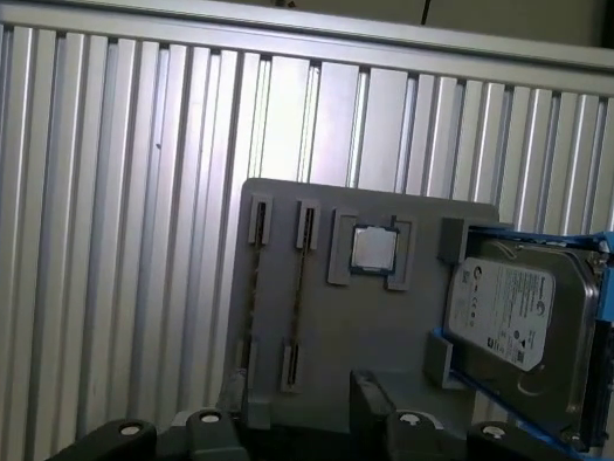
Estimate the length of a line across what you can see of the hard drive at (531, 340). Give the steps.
True span ≈ 10.2 cm
Edge pixels: (519, 417), (548, 243)
Span in pixels = √((548 - 519)² + (417 - 243)²) = 176 px
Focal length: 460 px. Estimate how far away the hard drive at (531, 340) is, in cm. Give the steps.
Distance = focal length · true span / span in pixels = 460 · 10.2 / 176 = 26.7 cm
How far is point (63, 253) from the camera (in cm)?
36.4
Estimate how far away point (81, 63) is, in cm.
35.6
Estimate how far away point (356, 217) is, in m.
0.354
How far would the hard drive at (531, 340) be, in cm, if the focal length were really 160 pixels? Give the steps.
Distance = focal length · true span / span in pixels = 160 · 10.2 / 176 = 9.3 cm
